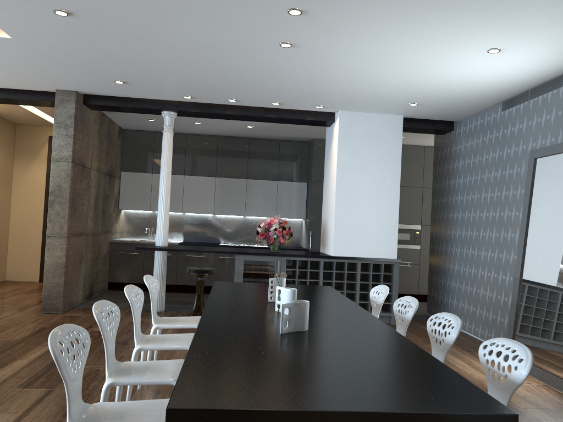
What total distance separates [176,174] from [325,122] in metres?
3.44

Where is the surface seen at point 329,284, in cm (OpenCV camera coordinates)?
(70, 109, 718)

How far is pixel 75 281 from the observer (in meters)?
6.96

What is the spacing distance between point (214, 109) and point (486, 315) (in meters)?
4.59

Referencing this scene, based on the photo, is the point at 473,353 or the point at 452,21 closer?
the point at 452,21

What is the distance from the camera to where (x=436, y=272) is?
7.68 metres

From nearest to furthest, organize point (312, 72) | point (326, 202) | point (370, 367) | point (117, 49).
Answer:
1. point (370, 367)
2. point (117, 49)
3. point (312, 72)
4. point (326, 202)

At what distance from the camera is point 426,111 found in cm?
668

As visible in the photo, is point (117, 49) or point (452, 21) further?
point (117, 49)

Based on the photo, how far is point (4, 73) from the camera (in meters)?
5.90

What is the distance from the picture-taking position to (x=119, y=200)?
920cm

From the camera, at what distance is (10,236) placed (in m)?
9.25

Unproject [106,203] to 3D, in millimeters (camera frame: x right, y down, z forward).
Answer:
(-3007, -137, 8399)

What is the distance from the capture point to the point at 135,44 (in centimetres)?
469

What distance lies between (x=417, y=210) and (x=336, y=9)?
619 centimetres

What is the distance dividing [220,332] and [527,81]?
438 cm

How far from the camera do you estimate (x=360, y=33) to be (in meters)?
4.13

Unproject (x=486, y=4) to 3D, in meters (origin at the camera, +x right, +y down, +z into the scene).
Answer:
(1.47, -1.48, 3.49)

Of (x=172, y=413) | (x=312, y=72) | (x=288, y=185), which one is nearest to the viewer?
(x=172, y=413)

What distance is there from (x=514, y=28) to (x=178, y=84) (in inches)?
149

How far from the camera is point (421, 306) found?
8.79m

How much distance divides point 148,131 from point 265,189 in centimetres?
249
